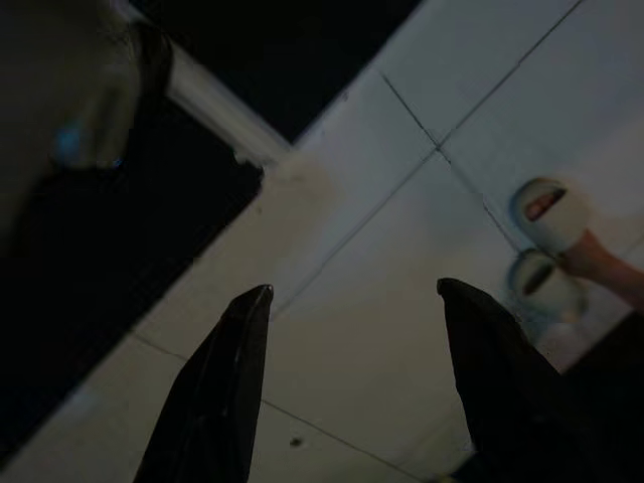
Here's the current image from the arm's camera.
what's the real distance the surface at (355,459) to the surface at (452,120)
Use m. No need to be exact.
0.76 metres.
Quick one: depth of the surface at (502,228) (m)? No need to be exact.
0.78 metres.
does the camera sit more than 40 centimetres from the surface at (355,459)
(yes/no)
Yes.
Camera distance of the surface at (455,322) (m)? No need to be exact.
0.10 metres.
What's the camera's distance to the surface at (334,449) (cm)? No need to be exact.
88 centimetres.
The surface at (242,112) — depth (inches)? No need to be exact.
22 inches.
